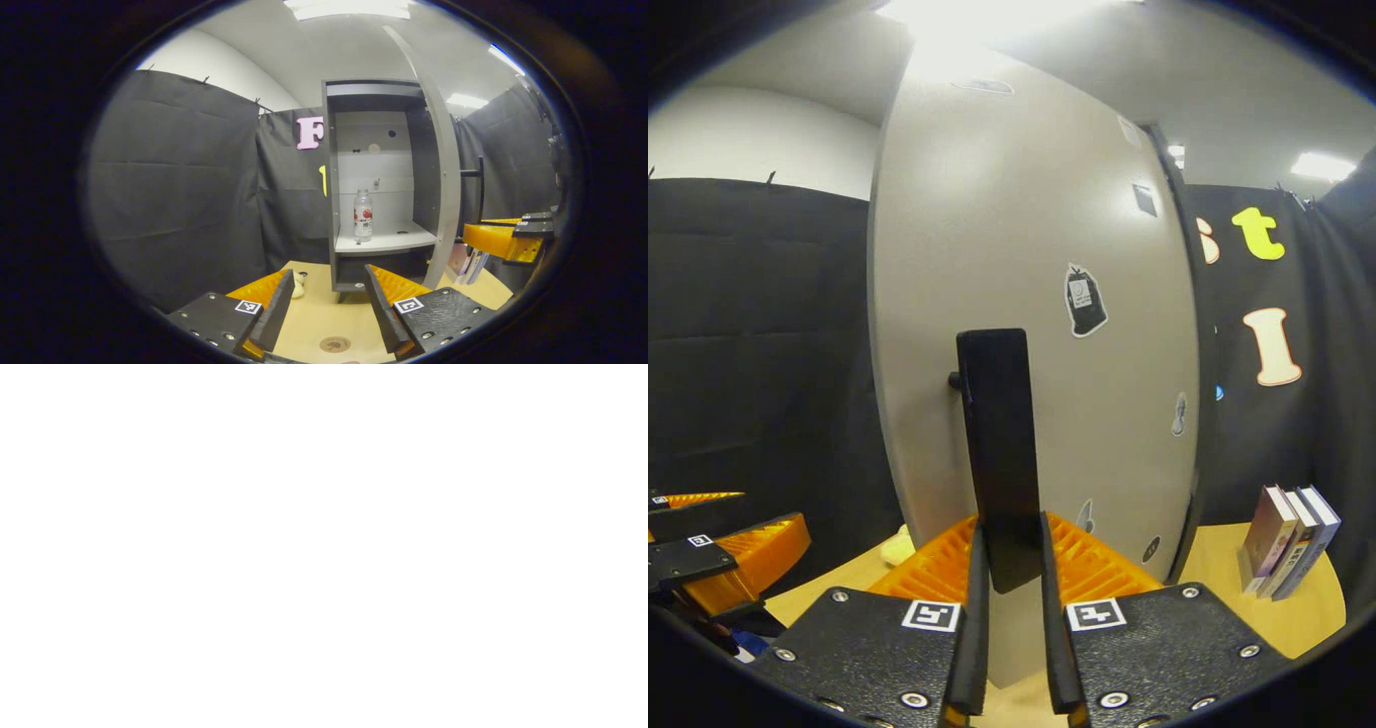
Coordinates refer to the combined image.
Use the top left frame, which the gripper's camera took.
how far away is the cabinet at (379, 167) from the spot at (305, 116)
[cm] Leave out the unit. 86.6
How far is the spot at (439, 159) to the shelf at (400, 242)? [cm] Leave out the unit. 34.0
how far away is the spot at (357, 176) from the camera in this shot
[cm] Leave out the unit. 74.4
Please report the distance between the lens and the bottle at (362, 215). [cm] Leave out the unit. 52.0
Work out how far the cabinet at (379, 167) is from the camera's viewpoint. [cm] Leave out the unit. 72.6
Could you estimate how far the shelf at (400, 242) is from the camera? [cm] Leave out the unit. 48.4
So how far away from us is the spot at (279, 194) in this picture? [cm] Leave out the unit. 113.3
